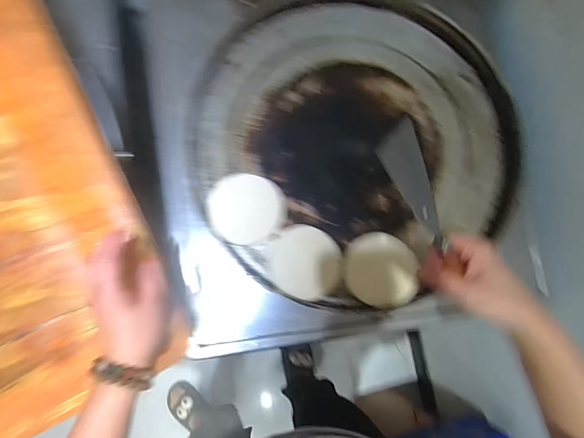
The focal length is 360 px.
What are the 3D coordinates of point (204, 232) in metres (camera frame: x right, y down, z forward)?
(-0.147, 0.023, 0.588)

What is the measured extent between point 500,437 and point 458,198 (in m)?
0.699

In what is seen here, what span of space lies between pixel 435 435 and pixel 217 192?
2.633 ft

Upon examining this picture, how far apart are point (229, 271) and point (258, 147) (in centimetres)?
21.1

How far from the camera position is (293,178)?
1.948ft

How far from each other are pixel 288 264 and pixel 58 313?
0.327 meters

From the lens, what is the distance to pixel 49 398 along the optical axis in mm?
429

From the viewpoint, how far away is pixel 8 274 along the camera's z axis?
0.434m

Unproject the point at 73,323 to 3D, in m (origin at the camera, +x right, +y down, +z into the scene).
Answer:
(-0.290, 0.139, 0.445)

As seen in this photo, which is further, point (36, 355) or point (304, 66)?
point (304, 66)

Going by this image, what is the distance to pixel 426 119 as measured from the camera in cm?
65.0

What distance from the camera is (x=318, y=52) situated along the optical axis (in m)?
0.661

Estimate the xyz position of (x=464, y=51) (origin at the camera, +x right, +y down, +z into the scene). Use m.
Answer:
(0.294, -0.287, 0.675)

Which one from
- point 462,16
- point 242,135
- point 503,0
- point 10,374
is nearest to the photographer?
point 10,374

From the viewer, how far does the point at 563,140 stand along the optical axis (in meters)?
0.621

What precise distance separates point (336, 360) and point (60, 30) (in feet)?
4.004

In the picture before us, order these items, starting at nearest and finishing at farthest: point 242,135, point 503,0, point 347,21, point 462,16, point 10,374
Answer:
point 10,374 → point 242,135 → point 347,21 → point 503,0 → point 462,16

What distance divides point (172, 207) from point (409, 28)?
0.523 meters

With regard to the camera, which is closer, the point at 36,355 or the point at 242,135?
the point at 36,355

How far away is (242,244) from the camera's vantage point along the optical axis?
1.850 ft

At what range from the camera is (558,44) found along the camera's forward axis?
646mm

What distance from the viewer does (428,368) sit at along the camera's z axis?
132.3cm
